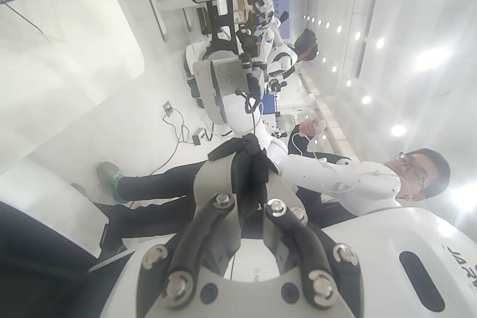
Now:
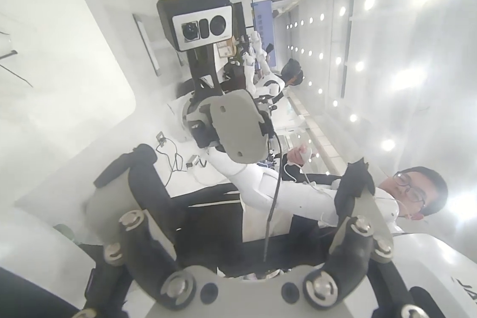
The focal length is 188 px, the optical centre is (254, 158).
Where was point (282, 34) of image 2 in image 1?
[299, 1]
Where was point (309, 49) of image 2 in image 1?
[327, 20]
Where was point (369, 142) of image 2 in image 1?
[379, 126]
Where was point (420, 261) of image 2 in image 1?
[414, 231]
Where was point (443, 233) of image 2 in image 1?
hidden
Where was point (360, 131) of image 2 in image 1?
[371, 114]
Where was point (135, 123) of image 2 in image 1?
[142, 90]
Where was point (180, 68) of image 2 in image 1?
[188, 34]
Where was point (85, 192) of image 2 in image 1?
[96, 155]
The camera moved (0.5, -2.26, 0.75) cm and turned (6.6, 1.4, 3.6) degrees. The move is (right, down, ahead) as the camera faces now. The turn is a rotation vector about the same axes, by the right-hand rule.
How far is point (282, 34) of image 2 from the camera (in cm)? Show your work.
In image 1: (299, 1)
Lens distortion: small
With the camera's turn undone = (299, 1) rotated by (-6.6, -1.4, -3.6) degrees = (282, 33)
Shift in y = 33 - 34 = -1 px, too small to triangulate
Depth ≈ 679.0 cm
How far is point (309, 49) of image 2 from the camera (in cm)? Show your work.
In image 1: (327, 20)
Lens distortion: small
With the camera's turn undone = (327, 20) rotated by (-6.6, -1.4, -3.6) degrees = (309, 48)
Shift in y = 48 - 49 = -1 px, too small to triangulate
Depth ≈ 665.7 cm
